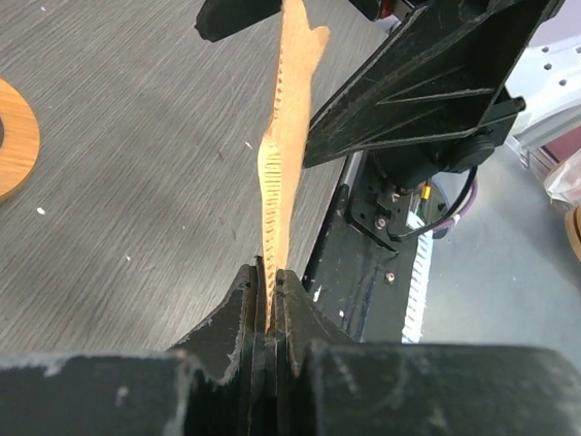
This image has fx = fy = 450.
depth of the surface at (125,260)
About 0.298 metres.
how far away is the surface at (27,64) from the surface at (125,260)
Close to 0.161 metres.
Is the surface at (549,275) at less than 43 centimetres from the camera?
no
